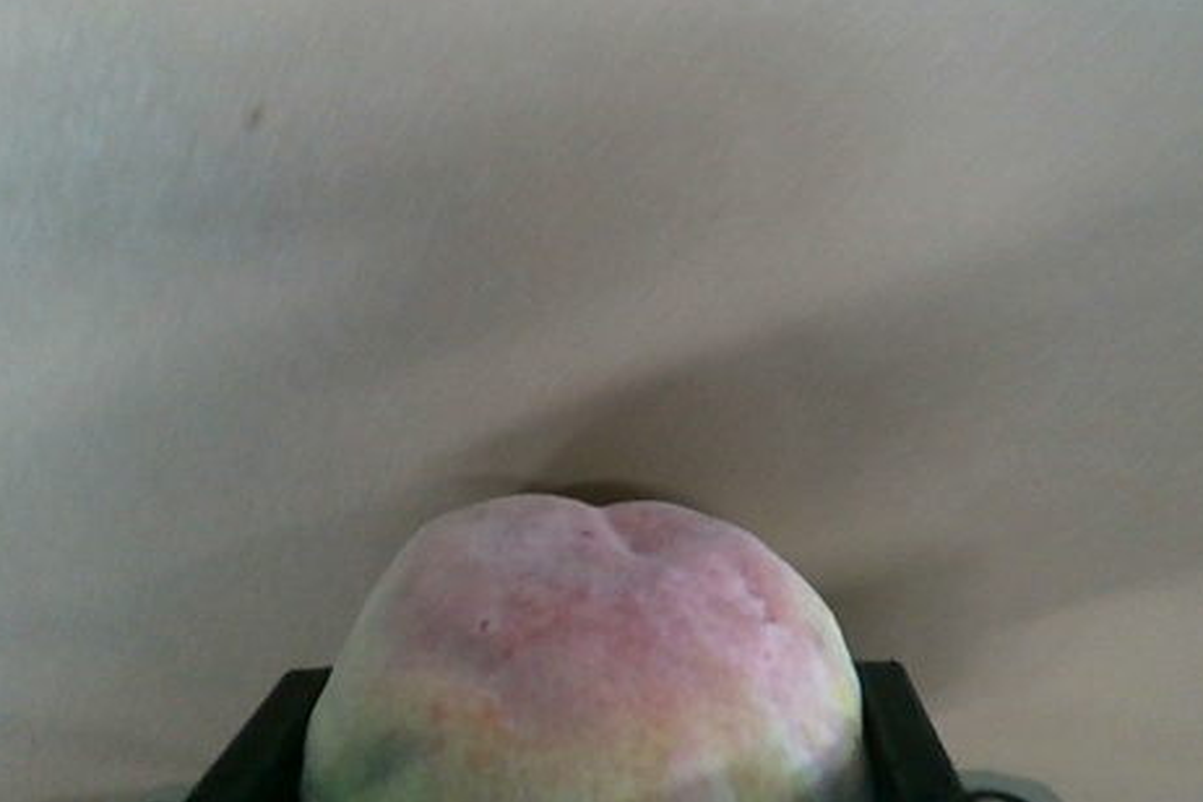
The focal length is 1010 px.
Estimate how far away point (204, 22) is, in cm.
14.2
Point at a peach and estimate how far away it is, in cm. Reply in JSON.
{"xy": [584, 732], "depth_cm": 11.7}
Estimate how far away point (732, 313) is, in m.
0.156
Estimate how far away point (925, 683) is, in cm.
17.8
